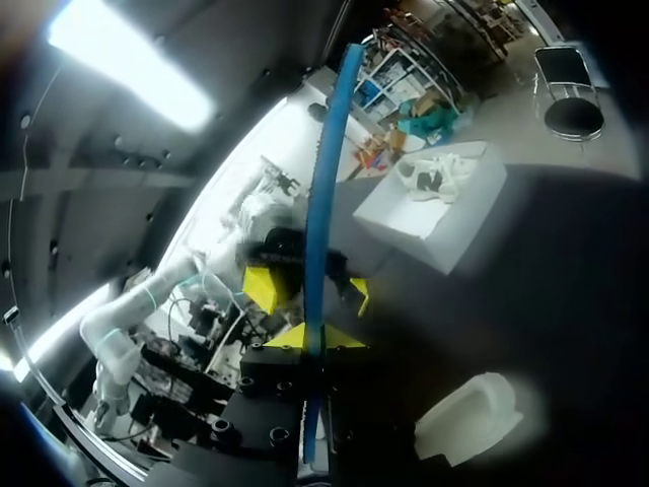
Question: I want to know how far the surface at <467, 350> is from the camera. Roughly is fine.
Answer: 0.2 m.

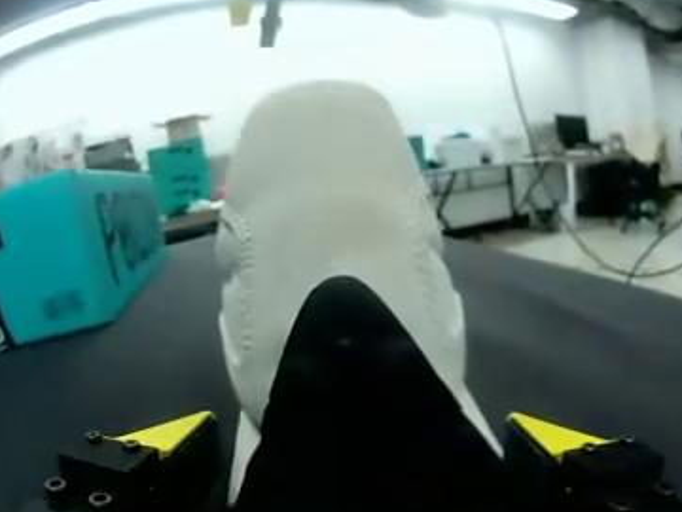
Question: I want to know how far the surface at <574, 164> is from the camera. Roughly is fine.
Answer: 3.5 m.

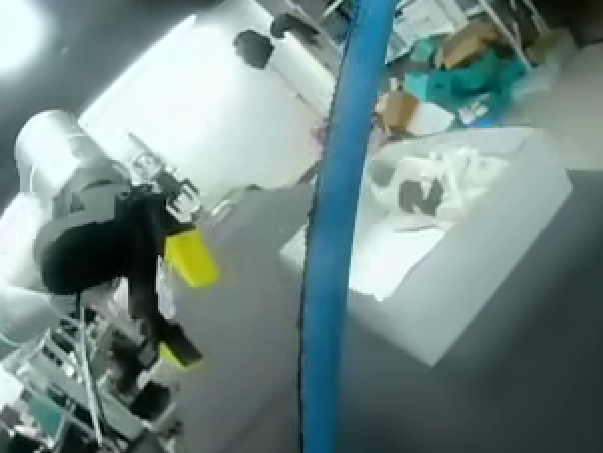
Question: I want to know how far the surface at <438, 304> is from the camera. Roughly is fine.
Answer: 0.4 m.

